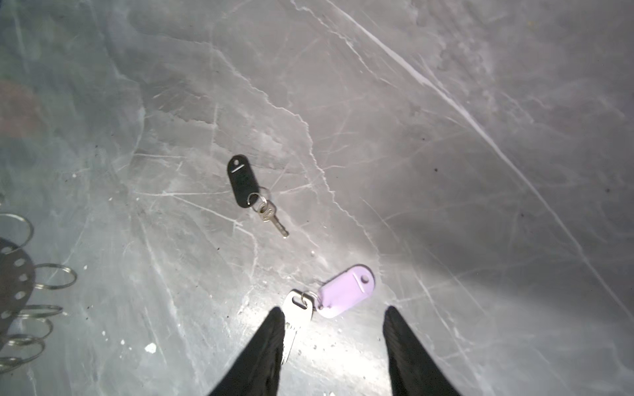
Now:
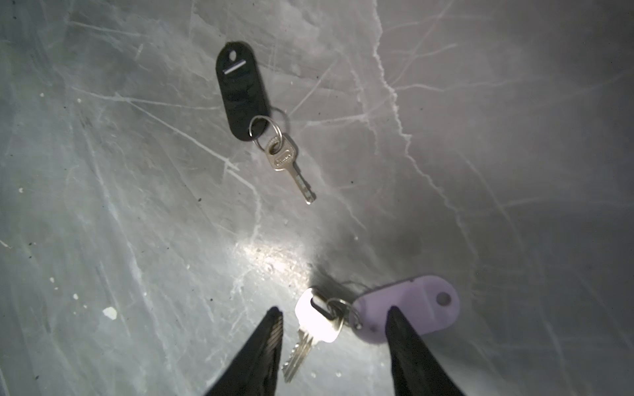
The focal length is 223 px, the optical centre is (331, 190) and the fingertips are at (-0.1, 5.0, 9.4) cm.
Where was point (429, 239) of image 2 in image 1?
[353, 246]
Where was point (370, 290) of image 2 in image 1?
[325, 283]
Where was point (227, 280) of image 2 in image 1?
[238, 299]
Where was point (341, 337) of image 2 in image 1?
[312, 320]
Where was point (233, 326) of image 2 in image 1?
[243, 333]
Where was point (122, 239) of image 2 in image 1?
[163, 287]
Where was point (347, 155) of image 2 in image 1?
[303, 207]
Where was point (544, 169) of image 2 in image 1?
[398, 198]
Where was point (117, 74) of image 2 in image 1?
[165, 180]
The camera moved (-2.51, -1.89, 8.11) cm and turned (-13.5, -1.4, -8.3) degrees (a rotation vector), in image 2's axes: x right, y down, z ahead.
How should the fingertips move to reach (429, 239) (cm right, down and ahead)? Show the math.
Match in image 1: (353, 246)
Lens distortion: small
Without the rotation = (353, 246) rotated by (13.5, 1.4, 8.3) degrees = (353, 195)
Shift in x = 353 - 429 = -76 px
Pixels from centre = 353 - 331 = 22 px
Depth = (focal length × move right - pixels from centre × move ahead) / shift = (223 × (-2.51) - 22 × 8.11) / (-76) = (-559.73 - 178.42) / (-76) = -738.15 / (-76) = 9.7 cm
Right of the camera = (x - centre x) × depth / focal length = (429 - 331) × 9.7 / 223 = 4.3 cm
Down from the camera = (y - centre y) × depth / focal length = (239 - 190) × 9.7 / 223 = 2.1 cm
From the fingertips = (right, down, depth) - fingertips = (4.3, 2.1, 9.7) - (-0.1, 5.0, 9.4) = (4.4, -2.9, 0.3) cm
Between the fingers? no
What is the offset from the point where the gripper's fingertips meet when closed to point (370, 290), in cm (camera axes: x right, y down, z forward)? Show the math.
Match in image 1: (325, 283)
Lens distortion: small
Without the rotation = (325, 283) rotated by (13.5, 1.4, 8.3) degrees = (322, 225)
Shift in y = 225 - 290 = -65 px
Pixels from centre = 225 - 190 = 35 px
Depth = (focal length × move down - pixels from centre × move ahead) / shift = (223 × (-1.89) - 35 × 8.11) / (-65) = (-421.47 - 283.85) / (-65) = -705.32 / (-65) = 10.9 cm
Right of the camera ≈ 1.9 cm
Down from the camera ≈ 4.5 cm
From the fingertips = (right, down, depth) - fingertips = (1.9, 4.5, 10.9) - (-0.1, 5.0, 9.4) = (2.0, -0.5, 1.5) cm
Between the fingers? maybe
